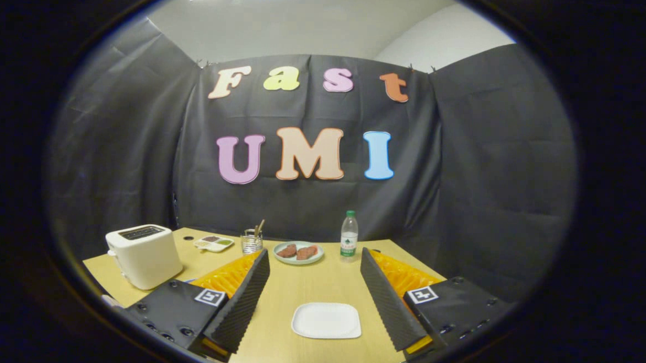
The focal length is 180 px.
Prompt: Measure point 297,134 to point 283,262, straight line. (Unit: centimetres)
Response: About 76.8 cm, straight-line.

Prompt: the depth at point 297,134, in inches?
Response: Estimated at 39.4 in.

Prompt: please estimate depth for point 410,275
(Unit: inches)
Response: Roughly 3.6 in from the viewpoint.

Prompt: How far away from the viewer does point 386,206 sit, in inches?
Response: About 37.1 in.

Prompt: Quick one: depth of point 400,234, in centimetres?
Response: Close to 95.0 cm.

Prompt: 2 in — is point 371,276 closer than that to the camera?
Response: no

